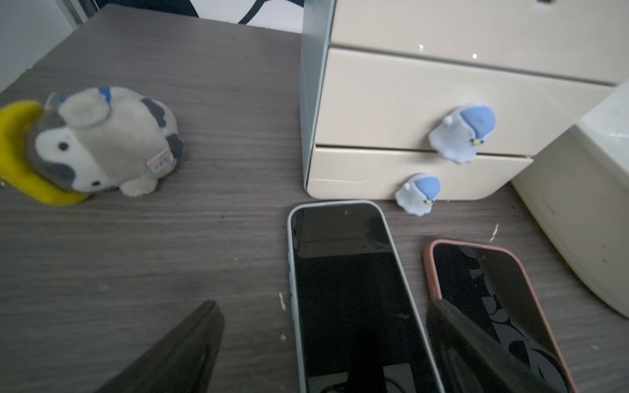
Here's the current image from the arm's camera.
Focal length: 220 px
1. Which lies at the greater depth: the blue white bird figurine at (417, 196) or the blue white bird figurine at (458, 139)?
blue white bird figurine at (417, 196)
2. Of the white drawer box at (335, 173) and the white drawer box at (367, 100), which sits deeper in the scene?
white drawer box at (335, 173)
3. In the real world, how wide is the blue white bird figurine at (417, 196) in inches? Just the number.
1.3
